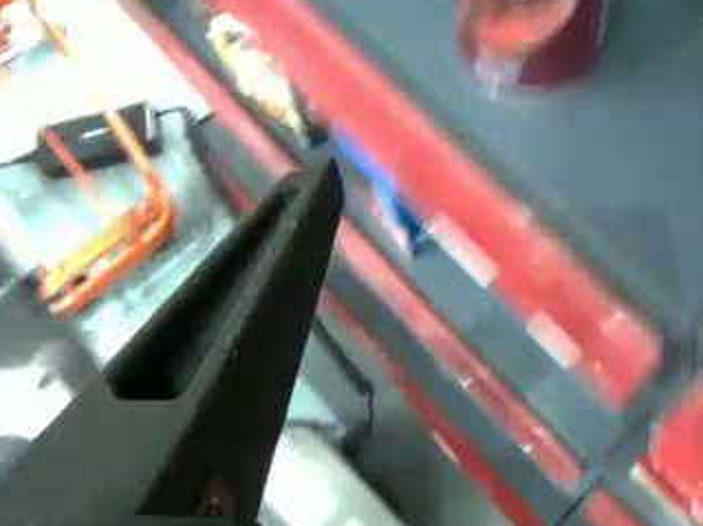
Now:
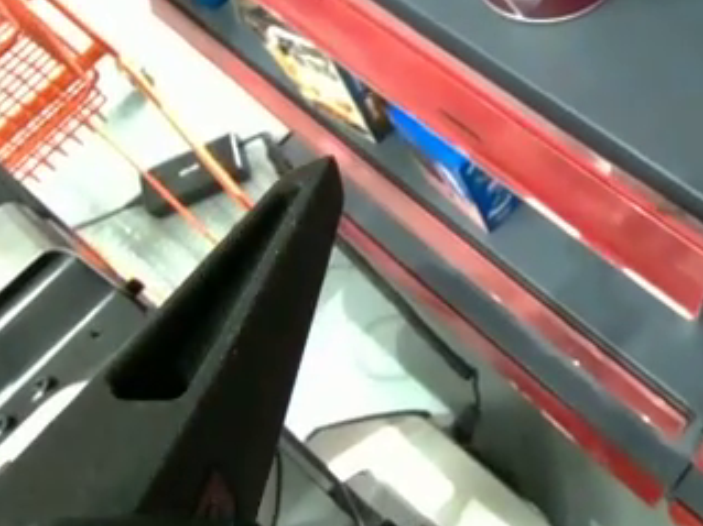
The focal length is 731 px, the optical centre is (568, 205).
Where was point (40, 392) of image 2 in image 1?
out of view
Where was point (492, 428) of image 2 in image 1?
[382, 446]
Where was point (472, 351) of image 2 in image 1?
[373, 367]
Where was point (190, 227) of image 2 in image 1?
[85, 193]
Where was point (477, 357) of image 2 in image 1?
[376, 373]
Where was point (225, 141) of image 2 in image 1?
[139, 110]
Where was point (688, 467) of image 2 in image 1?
[571, 509]
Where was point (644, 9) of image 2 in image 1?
[613, 98]
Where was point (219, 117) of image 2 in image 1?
[135, 83]
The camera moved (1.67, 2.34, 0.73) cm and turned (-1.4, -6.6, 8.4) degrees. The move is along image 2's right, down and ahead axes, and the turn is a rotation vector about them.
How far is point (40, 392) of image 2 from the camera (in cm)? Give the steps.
Same point in image 1: out of view, so can't triangulate
Depth by eye ≈ 39.9 cm
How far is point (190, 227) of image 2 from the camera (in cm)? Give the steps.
Same point in image 1: (85, 193)
Lens distortion: small
Corrected for the turn = (85, 193) rotated by (1.4, 6.6, -8.4) degrees = (200, 237)
Parallax in x = 200 - 190 = 10 px
Pixels from centre = 200 - 568 = -368 px
Depth = (focal length · move right - pixels from centre · move ahead) / parallax = (731 · 1.67 - (-368) · 0.73) / 10 = (1220.77 - (-268.64)) / 10 = 1489.41 / 10 = 148.9 cm
